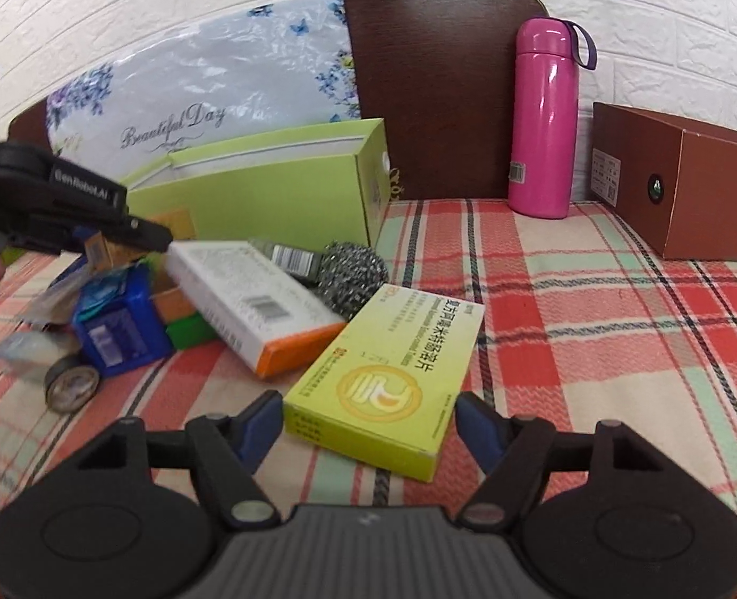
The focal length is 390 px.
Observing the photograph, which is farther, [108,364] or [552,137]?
[552,137]

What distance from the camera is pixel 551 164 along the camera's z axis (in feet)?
1.056

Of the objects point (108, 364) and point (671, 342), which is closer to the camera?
point (671, 342)

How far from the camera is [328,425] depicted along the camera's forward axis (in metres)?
0.137

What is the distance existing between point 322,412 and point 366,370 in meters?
0.027

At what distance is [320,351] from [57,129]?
573 mm

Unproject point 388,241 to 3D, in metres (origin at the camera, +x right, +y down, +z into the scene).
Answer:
(0.017, -0.050, 0.341)

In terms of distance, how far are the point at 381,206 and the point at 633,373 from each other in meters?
0.260

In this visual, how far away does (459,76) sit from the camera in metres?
0.355

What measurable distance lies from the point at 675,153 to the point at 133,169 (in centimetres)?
60.8

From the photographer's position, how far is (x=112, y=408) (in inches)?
8.07

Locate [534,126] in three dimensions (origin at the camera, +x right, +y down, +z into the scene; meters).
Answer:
(0.152, -0.159, 0.317)

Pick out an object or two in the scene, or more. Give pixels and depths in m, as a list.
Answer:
- pink bottle [541,121]: 0.310 m
- yellow box [392,378]: 0.153 m

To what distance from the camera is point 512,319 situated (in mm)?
239

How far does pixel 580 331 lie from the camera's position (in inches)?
8.67

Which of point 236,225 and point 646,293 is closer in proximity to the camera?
point 646,293

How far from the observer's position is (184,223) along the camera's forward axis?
0.930ft

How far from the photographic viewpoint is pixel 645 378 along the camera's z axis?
0.179 metres
